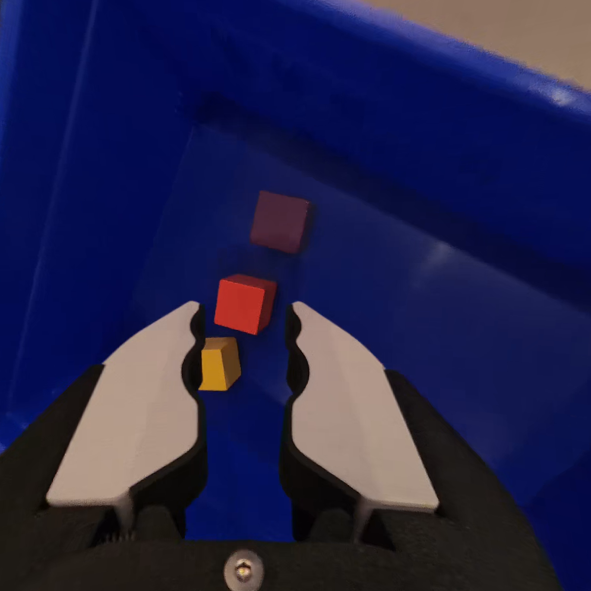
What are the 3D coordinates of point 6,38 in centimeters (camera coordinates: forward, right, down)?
(9.9, -8.6, -7.5)

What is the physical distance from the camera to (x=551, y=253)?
0.168 metres

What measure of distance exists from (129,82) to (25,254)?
8.2cm

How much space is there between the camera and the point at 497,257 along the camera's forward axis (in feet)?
0.590

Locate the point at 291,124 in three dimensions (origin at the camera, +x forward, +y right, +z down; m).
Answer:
(0.177, -0.004, -0.080)

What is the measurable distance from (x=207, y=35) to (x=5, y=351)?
155 mm

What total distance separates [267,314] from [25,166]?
0.404 feet

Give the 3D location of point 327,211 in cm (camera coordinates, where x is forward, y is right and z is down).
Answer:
(19.0, 1.4, -4.2)

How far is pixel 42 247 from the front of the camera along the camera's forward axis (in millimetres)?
137

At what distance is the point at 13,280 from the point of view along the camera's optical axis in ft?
0.431

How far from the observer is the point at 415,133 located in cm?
12.3

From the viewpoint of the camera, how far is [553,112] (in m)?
0.084

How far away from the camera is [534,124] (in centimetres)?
9.0

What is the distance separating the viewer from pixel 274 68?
126mm

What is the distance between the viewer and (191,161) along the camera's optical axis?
0.198 m

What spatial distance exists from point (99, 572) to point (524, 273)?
195mm

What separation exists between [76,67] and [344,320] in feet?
0.524

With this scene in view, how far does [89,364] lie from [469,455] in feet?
0.708
